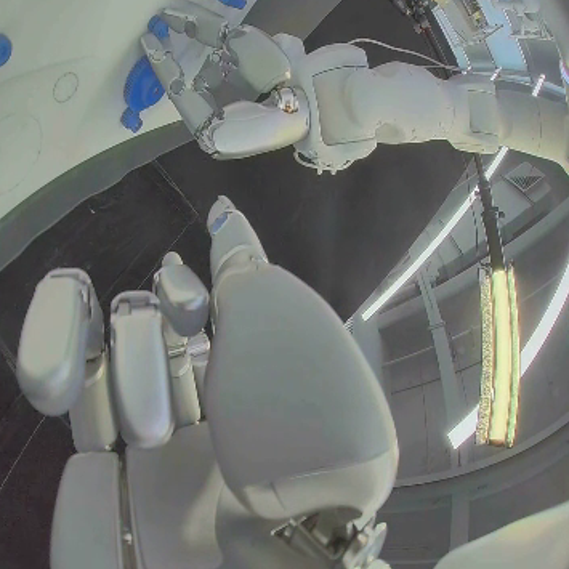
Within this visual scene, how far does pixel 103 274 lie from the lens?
53.8 cm

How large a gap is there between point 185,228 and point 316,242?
57.9 cm

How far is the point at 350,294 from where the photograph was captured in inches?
46.15

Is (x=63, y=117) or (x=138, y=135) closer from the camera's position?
(x=63, y=117)

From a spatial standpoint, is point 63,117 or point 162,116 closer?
point 63,117

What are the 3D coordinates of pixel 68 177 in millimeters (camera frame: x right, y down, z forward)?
(-235, -102, 151)

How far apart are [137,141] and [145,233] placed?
511mm

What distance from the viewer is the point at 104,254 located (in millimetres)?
540

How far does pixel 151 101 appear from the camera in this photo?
18.2 centimetres

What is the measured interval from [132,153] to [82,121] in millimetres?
139

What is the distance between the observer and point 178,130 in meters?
0.346

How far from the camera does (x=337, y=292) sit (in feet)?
3.809

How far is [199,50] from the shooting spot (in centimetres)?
20.9

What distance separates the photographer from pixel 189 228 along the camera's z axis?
2.731ft

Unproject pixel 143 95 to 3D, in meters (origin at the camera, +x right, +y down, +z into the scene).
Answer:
(-0.140, -0.165, 0.164)

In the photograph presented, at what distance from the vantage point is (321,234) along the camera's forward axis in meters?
0.972

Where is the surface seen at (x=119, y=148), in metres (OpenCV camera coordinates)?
(-0.214, -0.153, 0.214)

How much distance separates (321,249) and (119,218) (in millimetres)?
841

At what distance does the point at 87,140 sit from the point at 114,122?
0.038 meters

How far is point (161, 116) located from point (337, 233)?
82.6 cm
